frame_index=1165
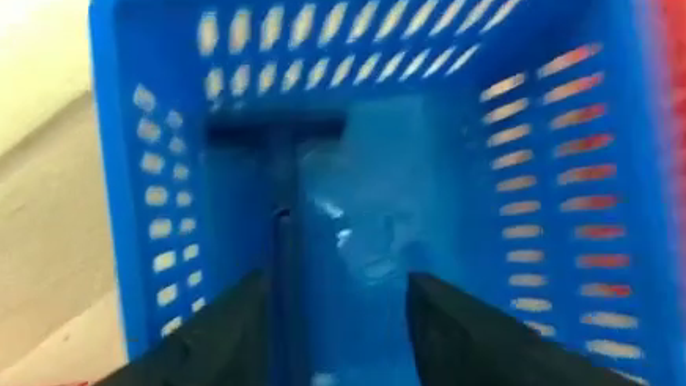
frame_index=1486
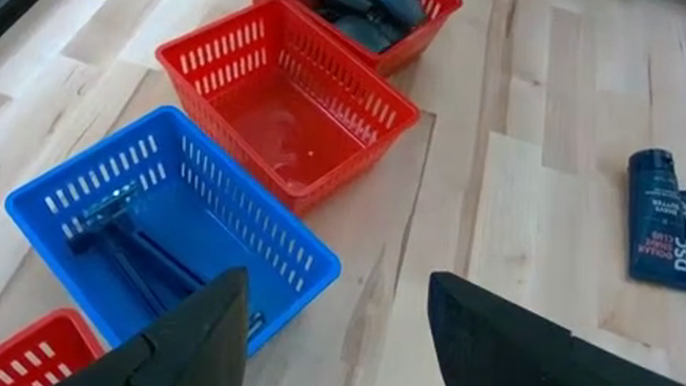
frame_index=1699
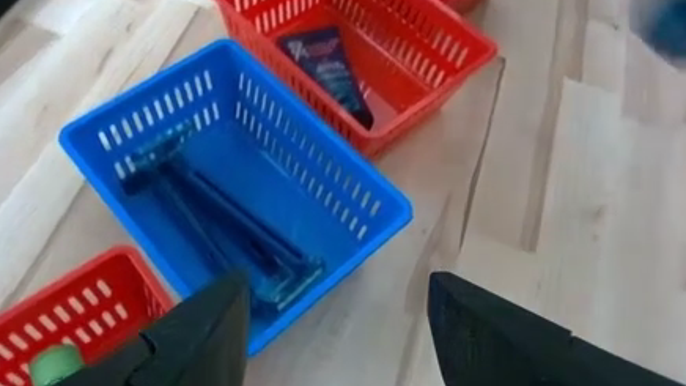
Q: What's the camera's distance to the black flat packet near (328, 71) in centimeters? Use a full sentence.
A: The distance from the camera to the black flat packet near (328, 71) is 35.6 cm.
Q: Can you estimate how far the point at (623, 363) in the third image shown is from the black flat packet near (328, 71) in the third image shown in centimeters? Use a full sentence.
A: Going straight from the black flat packet near (328, 71) in the third image shown to the point at (623, 363) in the third image shown covers 30.9 cm.
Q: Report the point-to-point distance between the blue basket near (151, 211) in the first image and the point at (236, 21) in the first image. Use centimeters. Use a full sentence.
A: The blue basket near (151, 211) in the first image and the point at (236, 21) in the first image are 4.6 cm apart.
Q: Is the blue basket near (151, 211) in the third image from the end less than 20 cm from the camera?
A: Yes.
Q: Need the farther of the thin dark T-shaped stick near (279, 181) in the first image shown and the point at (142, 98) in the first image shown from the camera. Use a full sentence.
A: Of the thin dark T-shaped stick near (279, 181) in the first image shown and the point at (142, 98) in the first image shown, the more remote from the camera is the thin dark T-shaped stick near (279, 181) in the first image shown.
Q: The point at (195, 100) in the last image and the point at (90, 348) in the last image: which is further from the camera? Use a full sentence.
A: Checking the point at (195, 100) in the last image against the point at (90, 348) in the last image, the farther from the camera turns out to be the point at (195, 100) in the last image.
